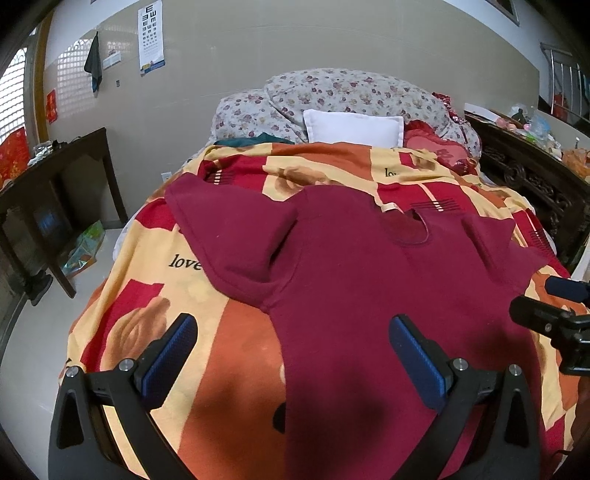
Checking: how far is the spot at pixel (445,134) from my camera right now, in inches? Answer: 31.8 in
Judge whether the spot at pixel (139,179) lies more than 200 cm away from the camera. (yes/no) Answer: No
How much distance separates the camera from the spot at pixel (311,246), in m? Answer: 0.280 m
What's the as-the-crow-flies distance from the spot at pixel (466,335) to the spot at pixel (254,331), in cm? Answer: 25.0 cm
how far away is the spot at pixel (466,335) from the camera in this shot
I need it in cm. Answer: 19.8 cm
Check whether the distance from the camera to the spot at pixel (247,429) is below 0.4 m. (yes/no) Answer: Yes
